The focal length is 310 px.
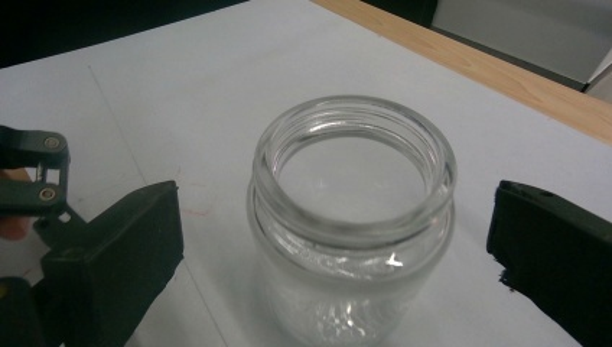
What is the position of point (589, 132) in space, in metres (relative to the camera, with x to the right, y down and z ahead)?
(0.245, -0.035, 0.268)

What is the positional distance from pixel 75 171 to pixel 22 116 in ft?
0.36

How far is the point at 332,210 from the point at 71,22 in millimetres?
420

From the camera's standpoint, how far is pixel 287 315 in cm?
16.4

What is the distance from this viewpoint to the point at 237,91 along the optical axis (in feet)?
1.01

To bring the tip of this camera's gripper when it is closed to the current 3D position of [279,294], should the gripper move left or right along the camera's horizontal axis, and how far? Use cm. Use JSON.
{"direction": "left", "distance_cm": 2.3}

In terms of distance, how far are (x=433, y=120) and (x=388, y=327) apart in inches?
7.25

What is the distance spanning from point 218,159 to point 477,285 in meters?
0.19

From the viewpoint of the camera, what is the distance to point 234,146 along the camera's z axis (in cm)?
25.5

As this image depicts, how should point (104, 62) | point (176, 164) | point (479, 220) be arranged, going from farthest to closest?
point (104, 62) > point (176, 164) > point (479, 220)

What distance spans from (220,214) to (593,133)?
31.6 centimetres

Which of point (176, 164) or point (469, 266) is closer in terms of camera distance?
point (469, 266)

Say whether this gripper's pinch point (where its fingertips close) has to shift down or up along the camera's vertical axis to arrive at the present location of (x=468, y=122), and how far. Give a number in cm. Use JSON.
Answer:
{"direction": "up", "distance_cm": 5.1}

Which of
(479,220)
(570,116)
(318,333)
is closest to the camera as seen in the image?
(318,333)

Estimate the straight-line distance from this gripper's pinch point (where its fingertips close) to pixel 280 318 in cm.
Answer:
9.0

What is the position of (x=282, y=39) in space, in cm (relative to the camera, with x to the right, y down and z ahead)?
(-2.9, -16.5, 38.7)

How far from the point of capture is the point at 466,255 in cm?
18.8

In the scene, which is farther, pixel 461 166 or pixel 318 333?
pixel 461 166

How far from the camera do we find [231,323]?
0.16m

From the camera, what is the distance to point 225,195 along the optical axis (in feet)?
0.72

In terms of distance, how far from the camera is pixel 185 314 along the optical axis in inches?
6.53

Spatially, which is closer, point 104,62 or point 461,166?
point 461,166

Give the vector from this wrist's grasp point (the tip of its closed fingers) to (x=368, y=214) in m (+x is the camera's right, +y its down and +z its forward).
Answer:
(0.033, 0.021, 0.096)

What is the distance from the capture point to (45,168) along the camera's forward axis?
0.447 ft

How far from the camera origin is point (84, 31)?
403 millimetres

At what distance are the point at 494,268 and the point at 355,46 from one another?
0.28m

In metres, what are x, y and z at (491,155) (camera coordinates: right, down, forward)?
(0.147, -0.014, 0.246)
